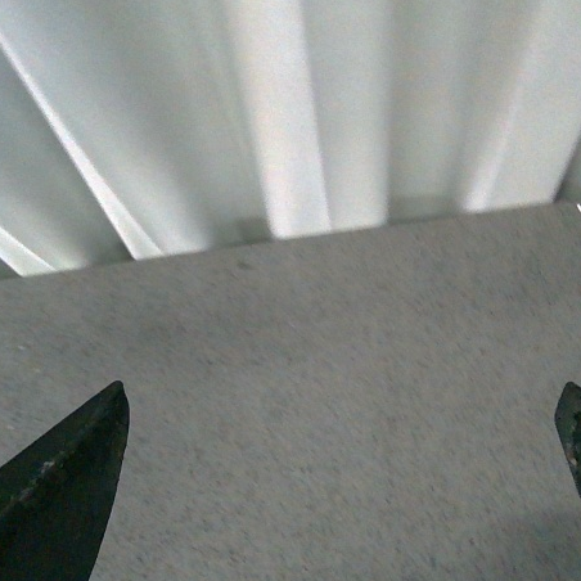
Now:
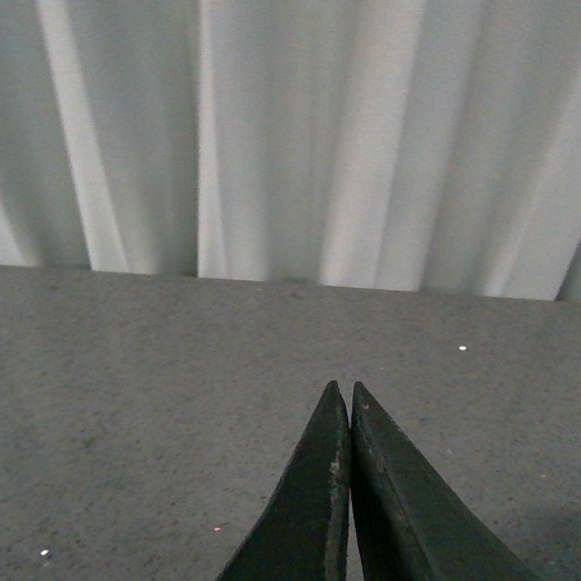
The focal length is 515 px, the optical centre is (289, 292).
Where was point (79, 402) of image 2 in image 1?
hidden
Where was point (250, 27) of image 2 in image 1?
out of view
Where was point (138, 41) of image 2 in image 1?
out of view
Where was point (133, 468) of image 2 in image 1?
hidden
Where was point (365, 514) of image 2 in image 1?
on the gripper
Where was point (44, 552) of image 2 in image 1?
out of view
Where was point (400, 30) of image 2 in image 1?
out of view
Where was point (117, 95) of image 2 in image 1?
out of view
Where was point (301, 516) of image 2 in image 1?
on the gripper
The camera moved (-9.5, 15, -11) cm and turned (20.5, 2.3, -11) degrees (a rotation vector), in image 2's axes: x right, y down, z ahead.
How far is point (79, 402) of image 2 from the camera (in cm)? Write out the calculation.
Same point in image 1: hidden, so can't triangulate
Depth ≈ 45.6 cm
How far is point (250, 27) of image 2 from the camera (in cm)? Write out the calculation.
Same point in image 1: out of view, so can't triangulate
Depth ≈ 45.7 cm
